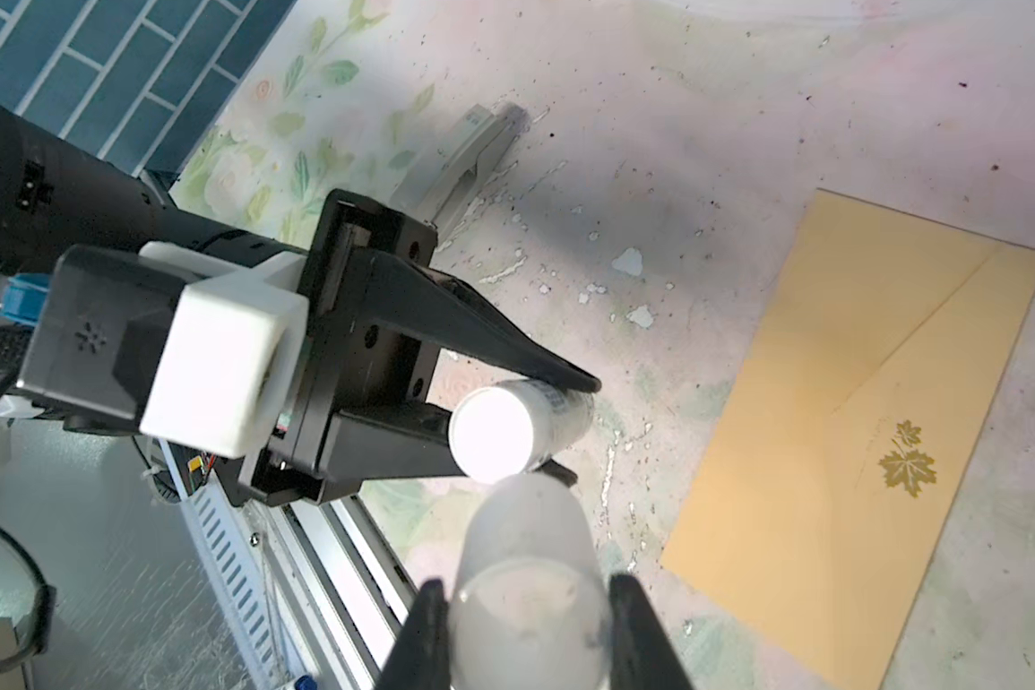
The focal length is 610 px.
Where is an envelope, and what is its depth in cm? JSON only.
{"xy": [832, 467], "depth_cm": 31.6}
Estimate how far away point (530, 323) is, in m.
0.42
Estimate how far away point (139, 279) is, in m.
0.12
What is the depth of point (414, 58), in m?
0.55
